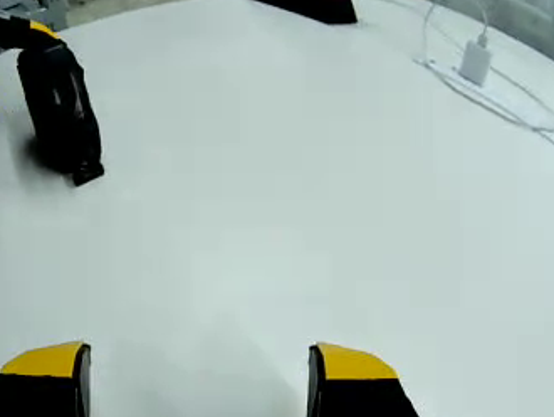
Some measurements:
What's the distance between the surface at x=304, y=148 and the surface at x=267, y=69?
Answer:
Straight line: 142 millimetres.
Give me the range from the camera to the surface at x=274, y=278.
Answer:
Approximately 189 millimetres.
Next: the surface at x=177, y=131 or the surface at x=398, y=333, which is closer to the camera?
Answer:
I'd say the surface at x=398, y=333.
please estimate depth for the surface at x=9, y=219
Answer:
187 millimetres.
